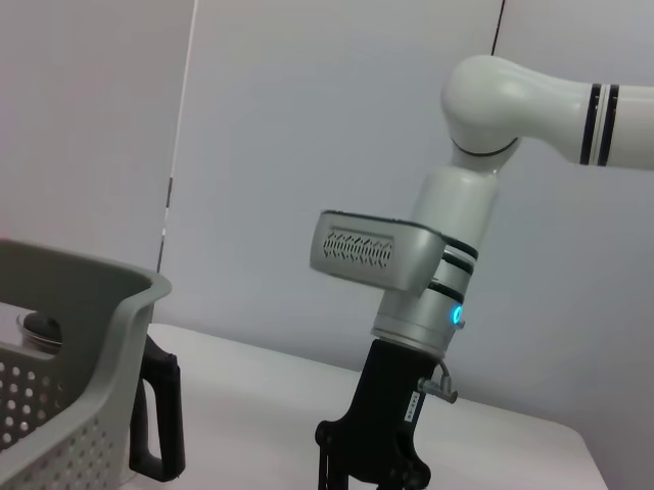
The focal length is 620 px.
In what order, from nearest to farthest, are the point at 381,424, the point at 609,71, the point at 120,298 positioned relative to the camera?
1. the point at 120,298
2. the point at 381,424
3. the point at 609,71

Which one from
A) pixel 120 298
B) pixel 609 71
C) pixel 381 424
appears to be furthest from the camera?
pixel 609 71

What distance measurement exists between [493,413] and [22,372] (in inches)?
23.92

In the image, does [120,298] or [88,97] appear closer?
[120,298]

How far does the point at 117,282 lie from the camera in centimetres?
34.4

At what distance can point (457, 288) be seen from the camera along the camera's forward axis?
1.465 feet

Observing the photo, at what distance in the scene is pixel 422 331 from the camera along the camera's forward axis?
436 mm

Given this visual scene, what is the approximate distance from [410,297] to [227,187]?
0.496m

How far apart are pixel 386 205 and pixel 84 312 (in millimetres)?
551

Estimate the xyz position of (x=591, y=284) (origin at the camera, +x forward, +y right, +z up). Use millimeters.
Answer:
(817, 352, -46)

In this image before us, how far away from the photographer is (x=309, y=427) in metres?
0.654

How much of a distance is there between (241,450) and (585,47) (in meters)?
0.623

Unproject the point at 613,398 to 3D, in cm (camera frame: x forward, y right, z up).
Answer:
(83.2, 38.7, -19.8)

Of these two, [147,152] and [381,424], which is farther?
[147,152]

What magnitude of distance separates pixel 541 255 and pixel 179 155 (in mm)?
513

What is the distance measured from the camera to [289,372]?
0.815 meters

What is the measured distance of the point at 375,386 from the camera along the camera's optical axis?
1.445ft

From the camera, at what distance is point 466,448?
67.8cm

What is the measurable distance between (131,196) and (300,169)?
0.781 feet

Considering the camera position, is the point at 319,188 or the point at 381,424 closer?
the point at 381,424

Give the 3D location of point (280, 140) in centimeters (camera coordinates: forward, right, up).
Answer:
(85.7, -5.5, 15.0)

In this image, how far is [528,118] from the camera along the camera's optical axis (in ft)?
1.448

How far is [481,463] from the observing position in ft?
2.121
